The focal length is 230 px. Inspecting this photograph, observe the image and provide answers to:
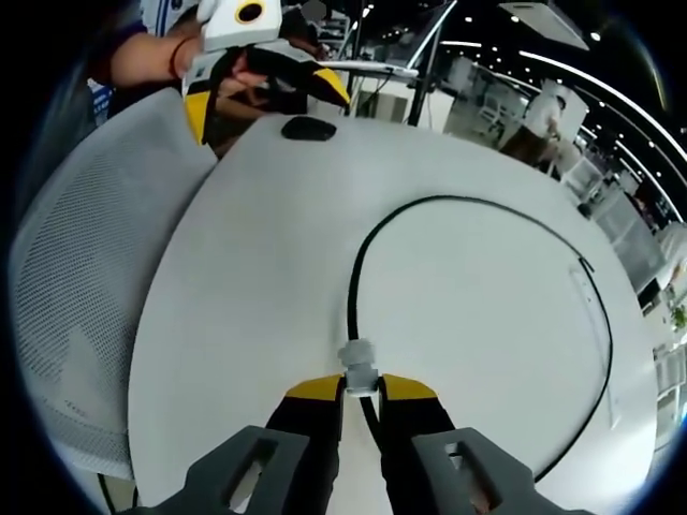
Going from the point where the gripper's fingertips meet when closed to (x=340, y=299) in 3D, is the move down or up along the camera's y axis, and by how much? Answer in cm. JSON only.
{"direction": "up", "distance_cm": 3.6}

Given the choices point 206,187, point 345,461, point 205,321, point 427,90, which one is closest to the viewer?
point 345,461

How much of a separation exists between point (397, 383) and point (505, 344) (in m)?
0.145

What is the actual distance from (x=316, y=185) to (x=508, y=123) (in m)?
4.483

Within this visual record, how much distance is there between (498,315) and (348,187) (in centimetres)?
22.8

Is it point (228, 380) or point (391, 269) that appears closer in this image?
point (228, 380)

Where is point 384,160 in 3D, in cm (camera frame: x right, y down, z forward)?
(5.0, -17.1, 33.5)

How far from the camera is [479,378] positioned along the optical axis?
152 mm

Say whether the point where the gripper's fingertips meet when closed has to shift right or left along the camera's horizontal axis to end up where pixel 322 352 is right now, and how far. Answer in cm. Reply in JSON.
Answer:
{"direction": "left", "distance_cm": 2.6}

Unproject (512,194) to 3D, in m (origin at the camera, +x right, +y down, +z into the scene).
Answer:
(0.319, -0.146, 0.361)

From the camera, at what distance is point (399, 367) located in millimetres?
154

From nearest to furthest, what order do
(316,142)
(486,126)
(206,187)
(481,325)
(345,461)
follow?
(345,461)
(481,325)
(206,187)
(316,142)
(486,126)

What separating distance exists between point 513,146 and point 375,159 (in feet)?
11.950

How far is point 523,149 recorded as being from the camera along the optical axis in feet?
7.685

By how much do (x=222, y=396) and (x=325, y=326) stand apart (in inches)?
3.74

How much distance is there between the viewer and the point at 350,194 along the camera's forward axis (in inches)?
10.46

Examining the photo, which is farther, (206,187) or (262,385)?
(206,187)

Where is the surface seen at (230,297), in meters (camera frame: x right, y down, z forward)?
(-0.101, 0.025, 0.167)

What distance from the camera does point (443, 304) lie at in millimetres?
191

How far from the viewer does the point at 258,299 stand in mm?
170

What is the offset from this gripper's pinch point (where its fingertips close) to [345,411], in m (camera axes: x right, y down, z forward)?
(-0.010, 0.034, 0.005)

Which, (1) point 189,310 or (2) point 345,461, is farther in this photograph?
(1) point 189,310

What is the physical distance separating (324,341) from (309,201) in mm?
160

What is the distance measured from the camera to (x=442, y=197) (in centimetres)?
29.3

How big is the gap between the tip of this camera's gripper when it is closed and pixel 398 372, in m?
0.041

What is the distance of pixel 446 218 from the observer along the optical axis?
26.7 centimetres

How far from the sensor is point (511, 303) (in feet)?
0.662
